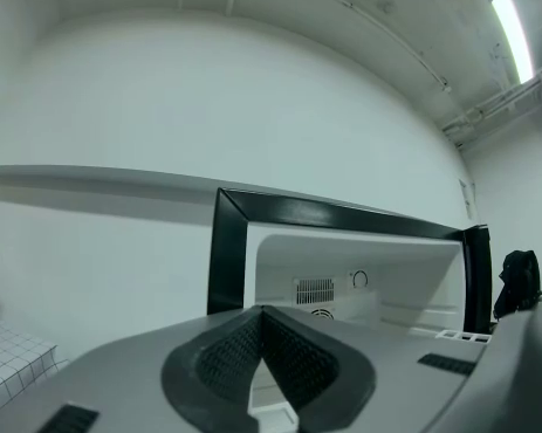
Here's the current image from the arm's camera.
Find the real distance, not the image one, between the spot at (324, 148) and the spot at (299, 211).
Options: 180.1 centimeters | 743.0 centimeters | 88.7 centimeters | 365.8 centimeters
88.7 centimeters
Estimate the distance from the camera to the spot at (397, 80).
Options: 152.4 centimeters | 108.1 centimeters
152.4 centimeters
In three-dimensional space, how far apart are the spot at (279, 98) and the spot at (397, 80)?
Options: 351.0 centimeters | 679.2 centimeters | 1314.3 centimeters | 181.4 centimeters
181.4 centimeters
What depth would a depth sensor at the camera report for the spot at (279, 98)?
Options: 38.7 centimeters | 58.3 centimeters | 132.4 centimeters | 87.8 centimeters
87.8 centimeters
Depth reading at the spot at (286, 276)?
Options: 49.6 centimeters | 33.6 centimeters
33.6 centimeters
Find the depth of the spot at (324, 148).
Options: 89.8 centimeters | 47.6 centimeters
89.8 centimeters
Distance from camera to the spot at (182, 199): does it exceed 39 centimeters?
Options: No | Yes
Yes
